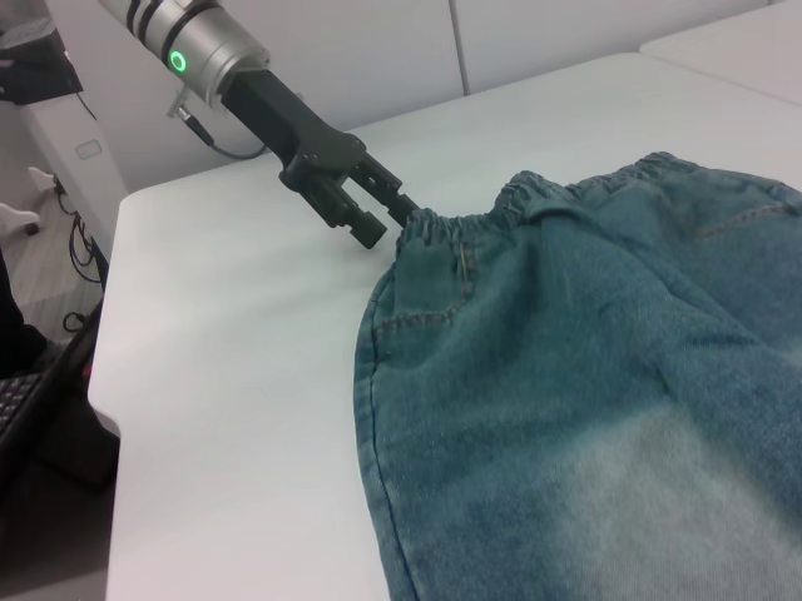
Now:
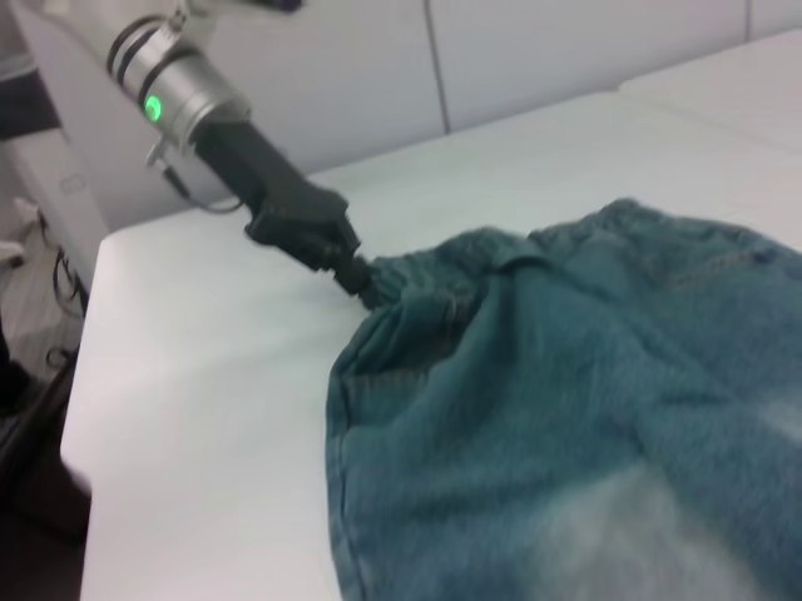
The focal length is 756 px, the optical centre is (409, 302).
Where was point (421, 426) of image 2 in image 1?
[447, 368]
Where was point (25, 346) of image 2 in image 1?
[41, 312]
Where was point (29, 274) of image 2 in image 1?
[44, 241]
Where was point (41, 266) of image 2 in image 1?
[57, 232]
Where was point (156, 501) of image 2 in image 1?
[187, 438]
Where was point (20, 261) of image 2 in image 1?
[35, 228]
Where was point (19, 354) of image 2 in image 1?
[34, 321]
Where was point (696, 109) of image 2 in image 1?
[720, 69]
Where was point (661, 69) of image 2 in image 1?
[684, 31]
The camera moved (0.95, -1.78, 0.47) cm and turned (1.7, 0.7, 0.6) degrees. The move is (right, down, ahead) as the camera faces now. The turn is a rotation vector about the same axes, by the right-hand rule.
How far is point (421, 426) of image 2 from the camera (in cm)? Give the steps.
Same point in image 1: (447, 368)
Lens distortion: small
With the camera's turn undone = (447, 368) rotated by (-1.7, -0.7, -0.6) degrees = (439, 390)
Parallax in y = 390 − 426 = -36 px
Pixels from centre = 390 − 302 = 88 px
Depth = (focal length × move down − pixels from centre × move ahead) ÷ parallax = (756 × (-1.78) − 88 × 0.47) ÷ (-36) = (-1345.68 − 41.36) ÷ (-36) = -1387.04 ÷ (-36) = 38.5 cm
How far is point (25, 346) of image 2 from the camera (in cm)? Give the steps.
Same point in image 1: (41, 312)
Lens distortion: small
With the camera's turn undone = (41, 312) rotated by (-1.7, -0.7, -0.6) degrees = (29, 339)
Parallax in y = 339 − 346 = -7 px, too small to triangulate
Depth by eye ≈ 220.8 cm
